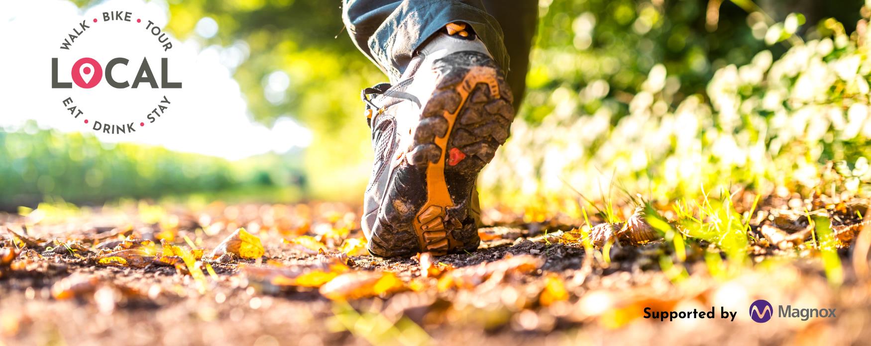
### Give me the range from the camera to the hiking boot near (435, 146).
632 mm.

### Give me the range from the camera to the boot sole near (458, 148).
645 mm.

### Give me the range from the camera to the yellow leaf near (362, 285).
479 mm.

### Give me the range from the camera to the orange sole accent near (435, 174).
667 mm.

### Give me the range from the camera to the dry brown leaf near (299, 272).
507 mm.

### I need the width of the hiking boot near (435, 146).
129 mm.

